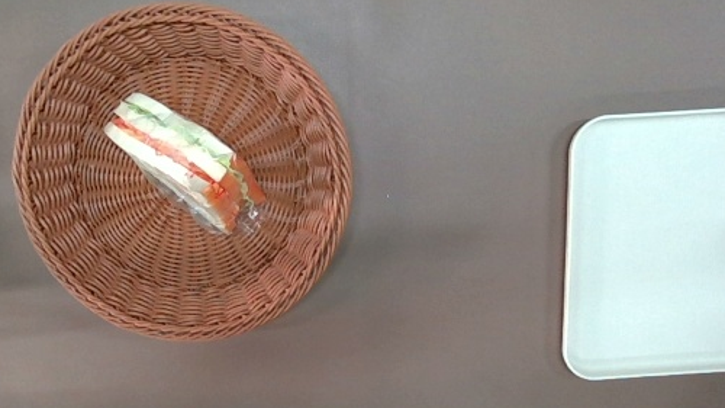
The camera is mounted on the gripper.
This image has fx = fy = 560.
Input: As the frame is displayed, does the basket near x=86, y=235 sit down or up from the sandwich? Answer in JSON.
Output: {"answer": "down"}
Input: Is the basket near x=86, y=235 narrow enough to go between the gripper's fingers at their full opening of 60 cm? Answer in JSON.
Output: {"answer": true}
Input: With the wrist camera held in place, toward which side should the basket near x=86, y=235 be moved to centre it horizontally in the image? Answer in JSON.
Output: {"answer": "right"}
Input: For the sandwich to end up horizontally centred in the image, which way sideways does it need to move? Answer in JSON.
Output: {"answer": "right"}
